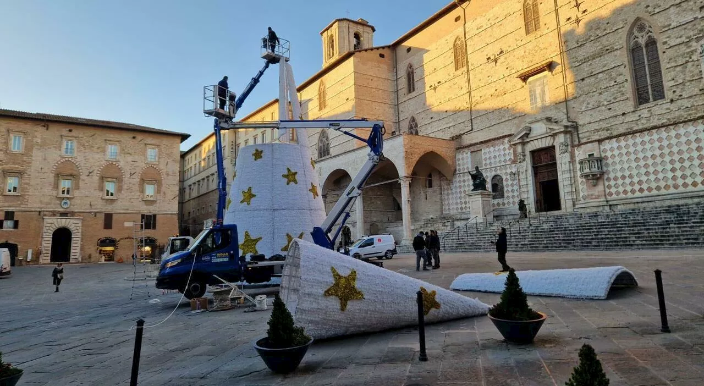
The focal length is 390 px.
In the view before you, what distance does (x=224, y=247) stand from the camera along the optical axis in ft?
32.3

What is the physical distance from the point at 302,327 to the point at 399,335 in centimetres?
161

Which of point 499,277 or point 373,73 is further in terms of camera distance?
point 373,73

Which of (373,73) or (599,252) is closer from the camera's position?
(599,252)

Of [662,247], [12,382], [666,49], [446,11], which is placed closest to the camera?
[12,382]

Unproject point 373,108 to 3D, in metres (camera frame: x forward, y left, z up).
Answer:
(31.53, -1.75, 6.85)

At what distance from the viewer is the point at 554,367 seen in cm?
353

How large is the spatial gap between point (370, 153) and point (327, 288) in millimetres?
7390

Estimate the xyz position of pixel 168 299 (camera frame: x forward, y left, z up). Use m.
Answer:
(10.68, 5.01, -2.92)

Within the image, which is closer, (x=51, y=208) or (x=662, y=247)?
(x=662, y=247)

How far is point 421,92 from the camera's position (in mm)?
30297

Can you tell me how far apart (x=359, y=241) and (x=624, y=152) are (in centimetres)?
1334

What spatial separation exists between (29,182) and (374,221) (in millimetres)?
26185

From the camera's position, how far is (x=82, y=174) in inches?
1228

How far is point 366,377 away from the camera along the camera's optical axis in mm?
3572

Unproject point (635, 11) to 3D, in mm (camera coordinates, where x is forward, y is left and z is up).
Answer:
(18453, -13376, 8576)

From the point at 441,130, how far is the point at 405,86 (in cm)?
600

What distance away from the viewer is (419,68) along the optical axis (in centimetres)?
3064

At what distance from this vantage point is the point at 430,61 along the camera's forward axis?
29.6 m

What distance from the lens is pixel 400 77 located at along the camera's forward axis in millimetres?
32344

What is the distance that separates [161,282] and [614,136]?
2022 cm

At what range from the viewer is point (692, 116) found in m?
16.6

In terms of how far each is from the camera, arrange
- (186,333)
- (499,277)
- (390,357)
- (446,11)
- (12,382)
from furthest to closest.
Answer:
(446,11)
(499,277)
(186,333)
(390,357)
(12,382)
